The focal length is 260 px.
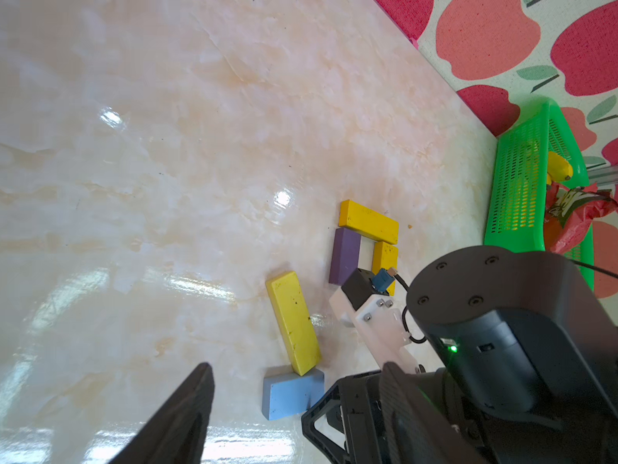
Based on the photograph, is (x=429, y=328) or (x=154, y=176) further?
(x=154, y=176)

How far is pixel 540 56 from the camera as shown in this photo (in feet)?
1.59

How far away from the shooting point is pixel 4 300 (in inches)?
6.00

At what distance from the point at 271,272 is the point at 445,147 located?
400 millimetres

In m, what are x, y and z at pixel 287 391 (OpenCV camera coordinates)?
(-0.020, 0.134, 0.235)

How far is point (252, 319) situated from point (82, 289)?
0.13 m

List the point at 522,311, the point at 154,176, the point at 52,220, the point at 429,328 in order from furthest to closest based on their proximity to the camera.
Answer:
the point at 154,176
the point at 52,220
the point at 429,328
the point at 522,311

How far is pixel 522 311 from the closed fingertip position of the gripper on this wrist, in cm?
9.3

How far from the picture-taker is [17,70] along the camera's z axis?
166 millimetres

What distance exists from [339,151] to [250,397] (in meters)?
0.27

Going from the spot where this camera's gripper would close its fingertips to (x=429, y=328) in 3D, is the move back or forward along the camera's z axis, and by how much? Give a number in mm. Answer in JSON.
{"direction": "forward", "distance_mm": 34}

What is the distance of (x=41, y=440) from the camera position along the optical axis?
0.16 m

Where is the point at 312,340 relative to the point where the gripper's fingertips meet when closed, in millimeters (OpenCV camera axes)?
(6, 50, 160)

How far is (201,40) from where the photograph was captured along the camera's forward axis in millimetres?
241

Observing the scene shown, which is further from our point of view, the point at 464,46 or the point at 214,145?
the point at 464,46

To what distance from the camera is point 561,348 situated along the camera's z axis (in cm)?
10.9

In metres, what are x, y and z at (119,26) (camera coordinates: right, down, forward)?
(-0.155, -0.156, 0.203)

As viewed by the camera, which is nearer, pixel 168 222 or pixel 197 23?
pixel 168 222

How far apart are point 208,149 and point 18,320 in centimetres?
17.0

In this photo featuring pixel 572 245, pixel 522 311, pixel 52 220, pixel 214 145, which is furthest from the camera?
pixel 572 245

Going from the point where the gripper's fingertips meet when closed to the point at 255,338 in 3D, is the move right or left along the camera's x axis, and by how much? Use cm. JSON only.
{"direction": "left", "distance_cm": 4.7}

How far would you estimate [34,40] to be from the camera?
0.565ft

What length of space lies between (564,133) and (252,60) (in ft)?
2.29

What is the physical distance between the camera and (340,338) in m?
0.29

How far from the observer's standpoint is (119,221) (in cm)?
18.9

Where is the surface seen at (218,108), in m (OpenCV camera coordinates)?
(-0.087, -0.110, 0.243)

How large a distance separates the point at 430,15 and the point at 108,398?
63.9 centimetres
